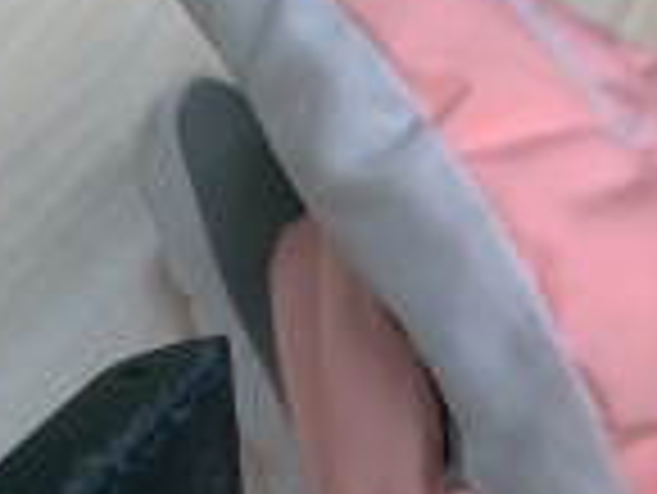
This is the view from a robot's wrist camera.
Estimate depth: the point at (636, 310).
80 mm

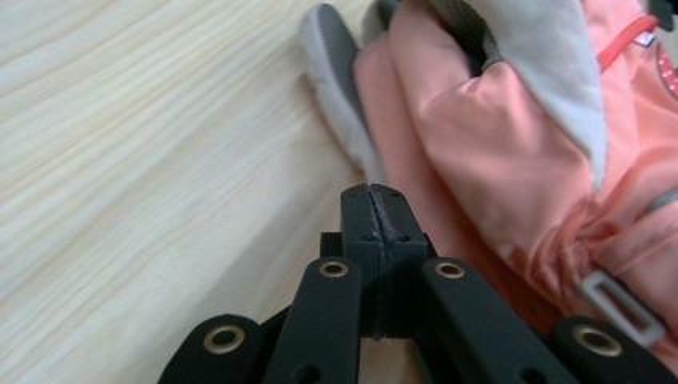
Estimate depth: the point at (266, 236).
134 mm

